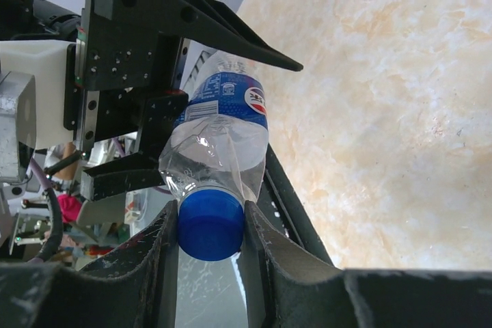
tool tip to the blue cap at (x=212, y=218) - 1.6 cm
